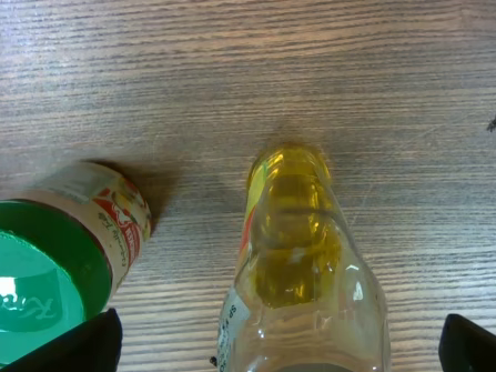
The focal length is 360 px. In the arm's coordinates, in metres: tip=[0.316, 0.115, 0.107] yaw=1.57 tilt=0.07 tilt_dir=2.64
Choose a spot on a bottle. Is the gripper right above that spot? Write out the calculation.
Bottle: pixel (302, 334)
Spot straight below the gripper: (274, 185)
Offset right in the picture: about 0.004 m
Offset up in the picture: about 0.012 m (measured parallel to the ground, though from here the point appears below the landing spot)
Picture right, in the arm's axes = (cos(yaw), sin(yaw)) = (cos(1.57), sin(1.57)) = (0.001, 1.000)
Picture up, in the arm's axes = (-sin(yaw), cos(yaw)) = (-1.000, 0.001)
Move = offset right * picture right + offset up * picture up = 0.004 * (0.001, 1.000) + 0.012 * (-1.000, 0.001) = (-0.012, 0.004) m
New position = tip + move = (0.316, 0.115) + (-0.012, 0.004) = (0.304, 0.119) m
Distance to move = sqrt((-0.012)^2 + 0.004^2) = 0.013 m
Lined up (within 0.02 m)? 0.013 < 0.02, so yes
